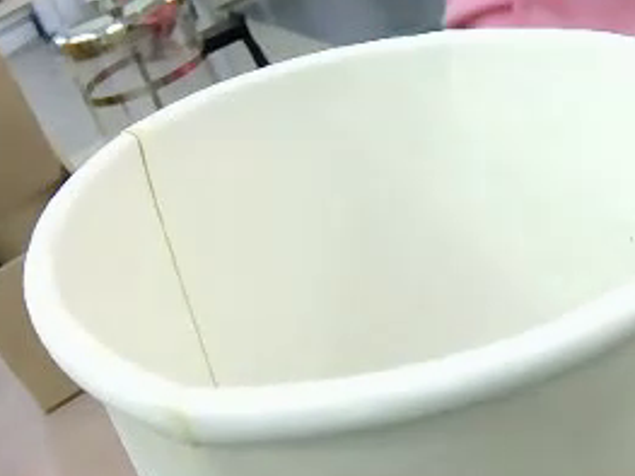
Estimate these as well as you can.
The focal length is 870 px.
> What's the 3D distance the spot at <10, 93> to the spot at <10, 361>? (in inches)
About 6.3 in.
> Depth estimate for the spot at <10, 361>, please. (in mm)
About 484 mm.
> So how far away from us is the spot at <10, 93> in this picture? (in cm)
About 51.2 cm.
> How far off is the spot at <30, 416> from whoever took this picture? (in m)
About 0.500 m.
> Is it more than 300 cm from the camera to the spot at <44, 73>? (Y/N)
Y.
